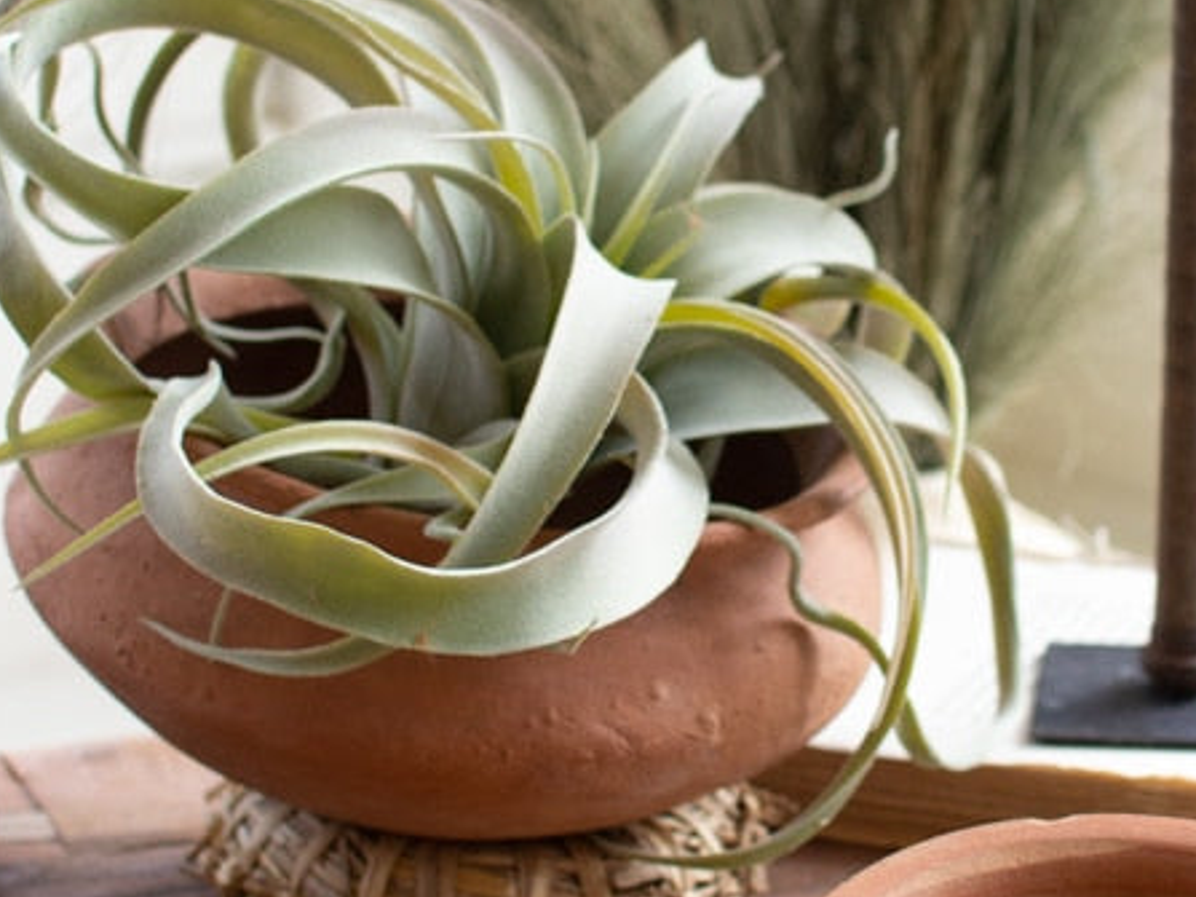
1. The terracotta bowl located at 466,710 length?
I'd guess 173 millimeters.
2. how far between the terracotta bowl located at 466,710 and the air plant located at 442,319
~97 millimeters
